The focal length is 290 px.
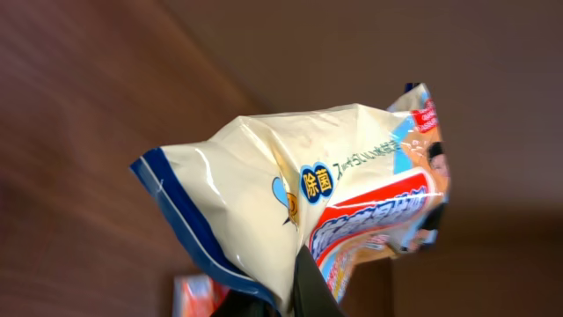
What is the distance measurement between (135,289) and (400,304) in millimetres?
894

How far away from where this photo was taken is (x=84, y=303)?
0.319 m

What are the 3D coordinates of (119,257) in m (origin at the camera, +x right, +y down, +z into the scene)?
(-0.208, 0.125, 0.361)

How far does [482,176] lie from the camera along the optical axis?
2.276 ft

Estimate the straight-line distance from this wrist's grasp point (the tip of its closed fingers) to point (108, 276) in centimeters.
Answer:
34.5

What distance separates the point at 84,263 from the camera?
1.083 feet

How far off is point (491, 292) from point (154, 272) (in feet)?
2.954

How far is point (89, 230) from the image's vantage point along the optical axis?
0.344 meters

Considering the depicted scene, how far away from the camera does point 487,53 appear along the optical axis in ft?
1.620

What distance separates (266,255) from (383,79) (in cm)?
56.4

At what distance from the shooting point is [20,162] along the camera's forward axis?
0.313 m

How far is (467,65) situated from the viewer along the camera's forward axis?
1.682 feet

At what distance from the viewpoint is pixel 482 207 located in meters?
0.767

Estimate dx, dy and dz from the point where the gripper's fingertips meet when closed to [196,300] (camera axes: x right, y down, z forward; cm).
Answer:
(-12.0, 16.6, 30.5)

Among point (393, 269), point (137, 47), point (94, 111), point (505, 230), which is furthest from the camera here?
point (393, 269)

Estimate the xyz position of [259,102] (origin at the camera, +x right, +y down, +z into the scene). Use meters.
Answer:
(-0.052, -0.133, 0.670)

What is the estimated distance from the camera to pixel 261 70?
1.999ft

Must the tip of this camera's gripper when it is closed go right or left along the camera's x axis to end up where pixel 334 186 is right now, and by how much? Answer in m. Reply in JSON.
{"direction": "right", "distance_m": 0.019}

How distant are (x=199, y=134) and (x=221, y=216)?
1.611 ft

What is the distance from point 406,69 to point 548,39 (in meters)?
0.215

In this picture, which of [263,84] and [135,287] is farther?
[263,84]

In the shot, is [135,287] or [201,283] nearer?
[135,287]

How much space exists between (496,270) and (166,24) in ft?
3.472

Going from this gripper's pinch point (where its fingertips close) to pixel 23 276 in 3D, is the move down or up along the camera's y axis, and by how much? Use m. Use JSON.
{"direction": "down", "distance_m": 0.086}

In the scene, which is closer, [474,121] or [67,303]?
[67,303]

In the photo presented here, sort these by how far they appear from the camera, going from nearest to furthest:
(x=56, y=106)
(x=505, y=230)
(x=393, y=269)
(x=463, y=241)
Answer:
(x=56, y=106)
(x=505, y=230)
(x=463, y=241)
(x=393, y=269)

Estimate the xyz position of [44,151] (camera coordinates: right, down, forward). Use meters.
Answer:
(-0.280, -0.009, 0.333)
